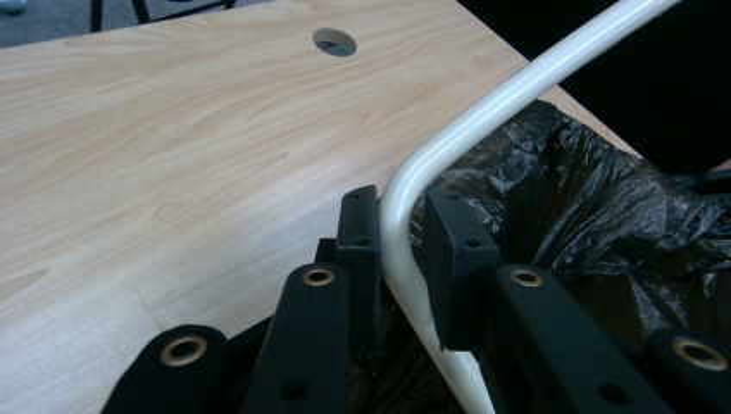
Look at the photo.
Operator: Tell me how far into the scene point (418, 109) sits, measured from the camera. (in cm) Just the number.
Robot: 39.3
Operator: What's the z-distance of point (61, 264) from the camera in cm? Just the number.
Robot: 22.3
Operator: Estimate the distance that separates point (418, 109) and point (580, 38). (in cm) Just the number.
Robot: 29.6
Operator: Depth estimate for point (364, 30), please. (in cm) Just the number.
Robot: 44.4
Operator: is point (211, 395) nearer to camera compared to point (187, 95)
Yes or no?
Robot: yes
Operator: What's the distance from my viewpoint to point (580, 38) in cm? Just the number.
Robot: 10.2
